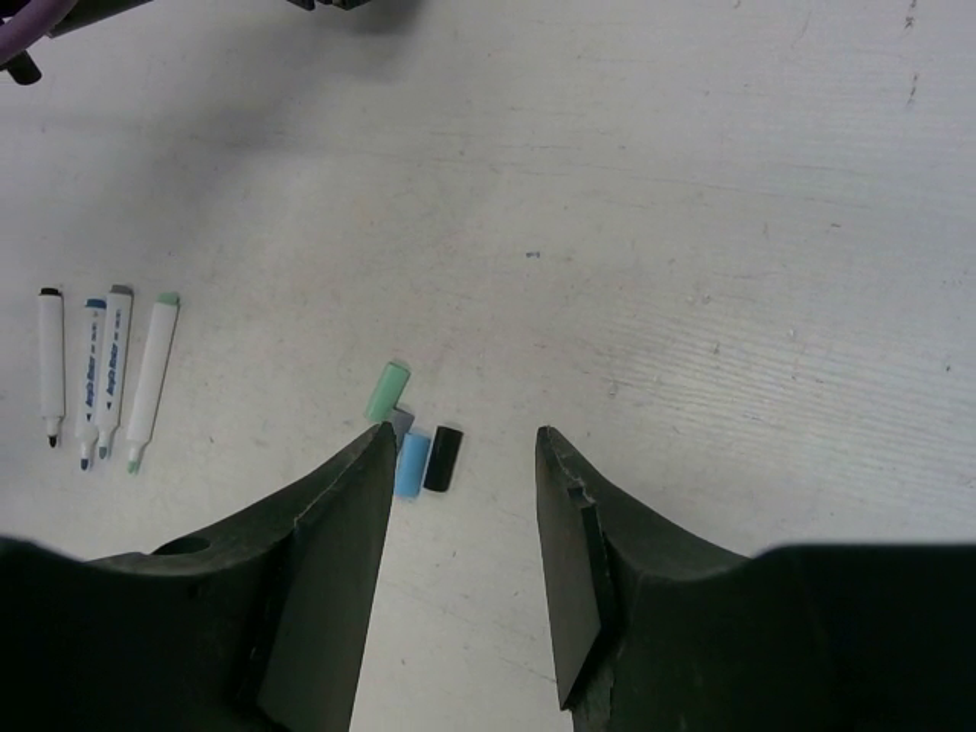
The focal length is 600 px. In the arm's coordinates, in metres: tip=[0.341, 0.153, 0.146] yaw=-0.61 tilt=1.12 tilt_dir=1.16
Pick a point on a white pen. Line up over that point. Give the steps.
White pen: at (119, 296)
Spot straight below the gripper: (583, 464)
Error right in the picture ≈ -0.299 m
Error up in the picture ≈ 0.110 m
Picture right, in the arm's axes = (cos(yaw), sin(yaw)) = (cos(-0.61), sin(-0.61)) = (0.820, -0.573)
Picture up, in the arm's axes = (-sin(yaw), cos(yaw)) = (0.573, 0.820)
Move = error right * picture right + error up * picture up = -0.299 * (0.820, -0.573) + 0.110 * (0.573, 0.820) = (-0.182, 0.262) m
Target = tip + move = (0.341, 0.153) + (-0.182, 0.262) = (0.159, 0.415) m
Length of the move = sqrt((-0.182)^2 + 0.262^2) = 0.319 m
Lined up to begin with (within 0.02 m)? 0.319 >= 0.02, so no
